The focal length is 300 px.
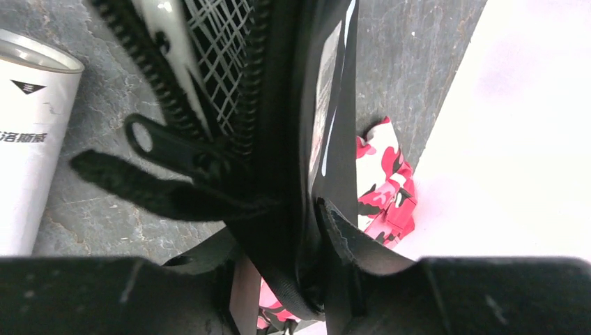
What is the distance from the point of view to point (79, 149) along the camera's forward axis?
232mm

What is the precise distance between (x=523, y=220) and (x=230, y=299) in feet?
1.597

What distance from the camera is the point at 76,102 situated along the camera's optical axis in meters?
0.217

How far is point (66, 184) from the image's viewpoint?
0.240 m

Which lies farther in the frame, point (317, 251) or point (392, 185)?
point (392, 185)

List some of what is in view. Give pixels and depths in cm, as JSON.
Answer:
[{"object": "wall", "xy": [530, 125], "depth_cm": 39.7}]

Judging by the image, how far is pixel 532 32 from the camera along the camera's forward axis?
38.4 centimetres

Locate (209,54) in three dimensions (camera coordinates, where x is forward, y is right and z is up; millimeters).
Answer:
(77, -22, 29)

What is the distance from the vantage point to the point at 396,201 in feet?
1.537

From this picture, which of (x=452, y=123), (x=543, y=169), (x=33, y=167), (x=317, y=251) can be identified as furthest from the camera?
(x=452, y=123)

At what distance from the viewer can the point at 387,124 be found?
1.250 feet

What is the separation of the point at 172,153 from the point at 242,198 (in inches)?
0.89

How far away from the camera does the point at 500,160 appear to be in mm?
430

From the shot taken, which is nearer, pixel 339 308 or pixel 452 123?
pixel 339 308

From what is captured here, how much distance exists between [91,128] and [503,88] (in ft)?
1.615

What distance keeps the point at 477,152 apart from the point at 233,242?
0.474 m

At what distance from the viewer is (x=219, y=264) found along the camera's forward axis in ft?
0.228

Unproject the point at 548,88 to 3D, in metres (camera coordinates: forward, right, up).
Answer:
(0.377, 0.322, 0.101)
